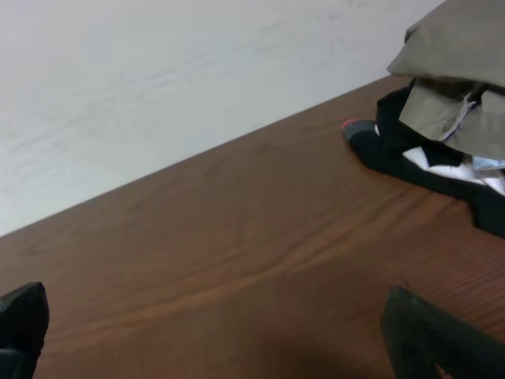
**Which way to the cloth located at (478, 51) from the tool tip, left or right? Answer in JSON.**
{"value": "right"}

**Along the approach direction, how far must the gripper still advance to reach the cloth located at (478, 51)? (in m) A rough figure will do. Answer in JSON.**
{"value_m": 0.22}

